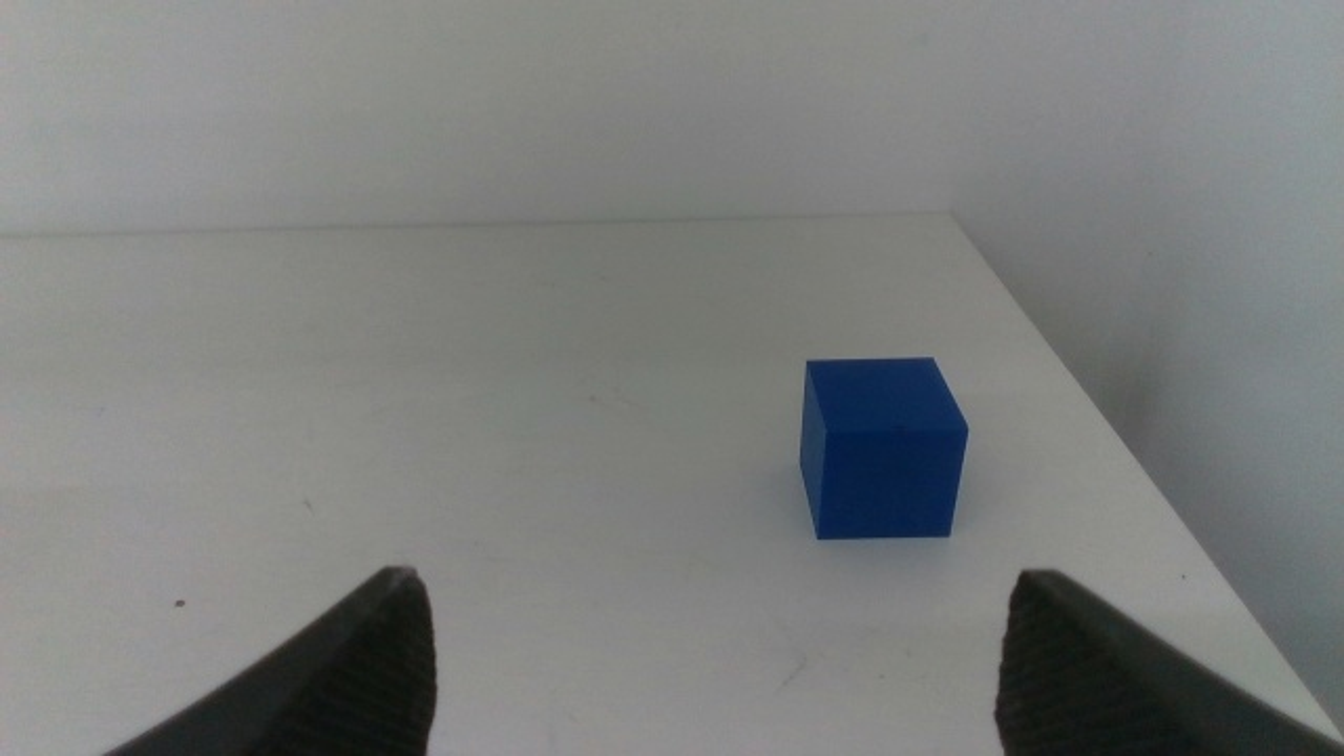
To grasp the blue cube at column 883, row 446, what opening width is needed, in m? Around 0.064 meters.
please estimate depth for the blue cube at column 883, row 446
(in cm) Around 34.1 centimeters.
